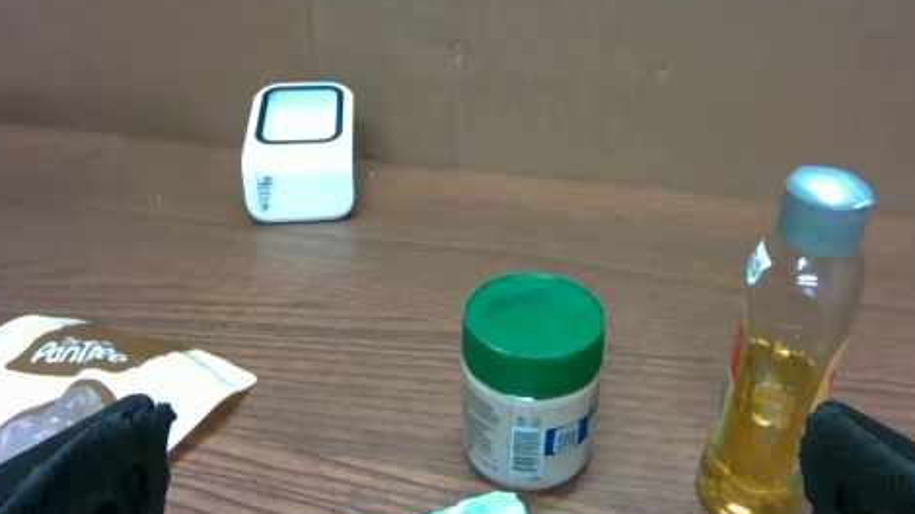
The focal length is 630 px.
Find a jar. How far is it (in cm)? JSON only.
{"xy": [534, 318], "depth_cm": 28.5}
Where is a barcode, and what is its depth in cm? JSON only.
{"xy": [526, 437], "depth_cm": 28.0}
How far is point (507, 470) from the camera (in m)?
0.29
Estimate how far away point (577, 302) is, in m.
0.30
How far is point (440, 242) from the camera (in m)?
0.52
